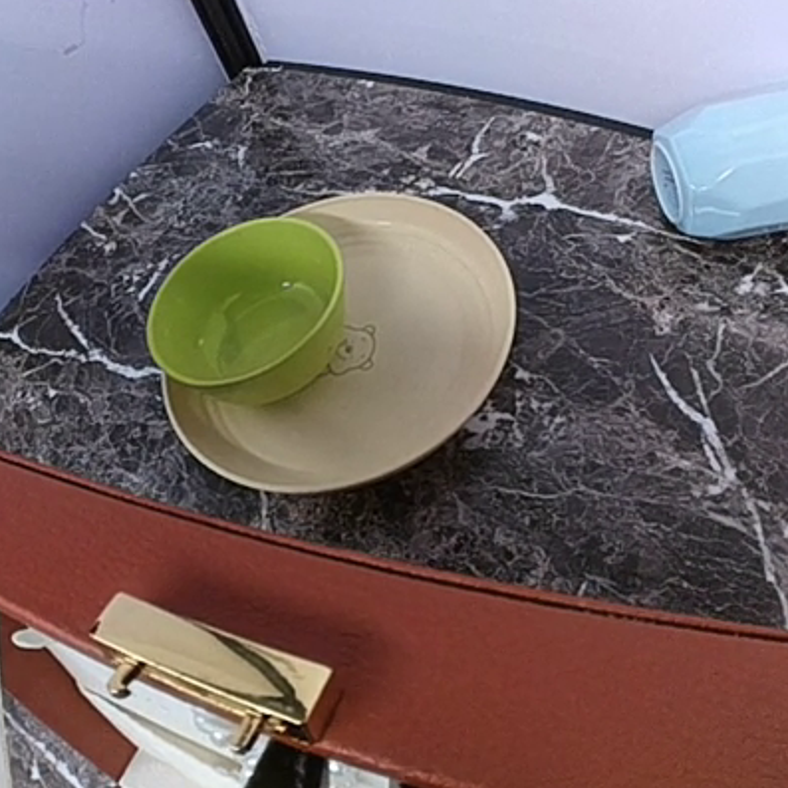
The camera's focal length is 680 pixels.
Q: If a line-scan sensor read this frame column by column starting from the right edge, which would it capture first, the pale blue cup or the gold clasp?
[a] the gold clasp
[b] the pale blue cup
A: b
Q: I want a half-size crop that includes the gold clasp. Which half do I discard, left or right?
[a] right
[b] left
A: a
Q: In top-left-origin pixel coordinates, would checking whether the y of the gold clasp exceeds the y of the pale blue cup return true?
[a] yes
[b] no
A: a
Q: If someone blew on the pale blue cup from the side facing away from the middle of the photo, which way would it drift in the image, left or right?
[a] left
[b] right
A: a
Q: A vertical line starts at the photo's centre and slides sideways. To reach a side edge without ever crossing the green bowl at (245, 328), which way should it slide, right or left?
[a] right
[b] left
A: a
